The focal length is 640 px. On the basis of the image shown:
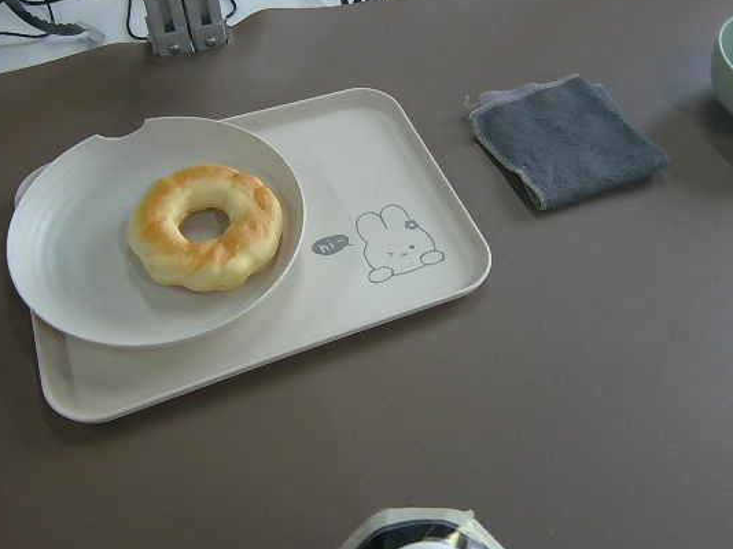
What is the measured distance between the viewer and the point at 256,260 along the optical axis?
43.2 cm

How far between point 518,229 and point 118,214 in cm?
29.9

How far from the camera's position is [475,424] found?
1.306 feet

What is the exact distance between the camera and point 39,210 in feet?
1.49

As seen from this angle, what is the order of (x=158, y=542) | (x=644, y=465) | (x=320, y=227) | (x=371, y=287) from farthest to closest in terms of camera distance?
(x=320, y=227), (x=371, y=287), (x=644, y=465), (x=158, y=542)

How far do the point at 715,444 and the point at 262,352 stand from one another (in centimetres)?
29.4

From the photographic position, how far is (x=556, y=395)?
411 mm

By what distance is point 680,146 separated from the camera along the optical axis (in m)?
0.54

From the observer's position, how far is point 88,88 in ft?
1.82

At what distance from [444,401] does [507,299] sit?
0.09 meters

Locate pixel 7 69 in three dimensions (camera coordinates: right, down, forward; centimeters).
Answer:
(-40.1, -23.0, 72.4)

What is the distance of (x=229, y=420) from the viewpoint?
0.40 m

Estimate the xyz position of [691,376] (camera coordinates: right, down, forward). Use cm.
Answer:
(21.7, 6.8, 42.1)

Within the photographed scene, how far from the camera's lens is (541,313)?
17.51 inches

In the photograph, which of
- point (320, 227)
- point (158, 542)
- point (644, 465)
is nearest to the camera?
point (158, 542)

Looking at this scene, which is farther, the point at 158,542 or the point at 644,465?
the point at 644,465

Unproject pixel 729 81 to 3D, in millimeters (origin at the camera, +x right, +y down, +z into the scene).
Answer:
(303, -161, 527)

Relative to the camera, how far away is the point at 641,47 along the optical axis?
2.014 feet

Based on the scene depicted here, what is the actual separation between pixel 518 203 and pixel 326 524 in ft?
0.92

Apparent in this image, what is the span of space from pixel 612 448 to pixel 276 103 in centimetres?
37.9

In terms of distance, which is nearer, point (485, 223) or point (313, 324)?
point (313, 324)

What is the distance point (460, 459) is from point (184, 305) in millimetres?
207

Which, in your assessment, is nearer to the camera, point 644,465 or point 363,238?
point 644,465
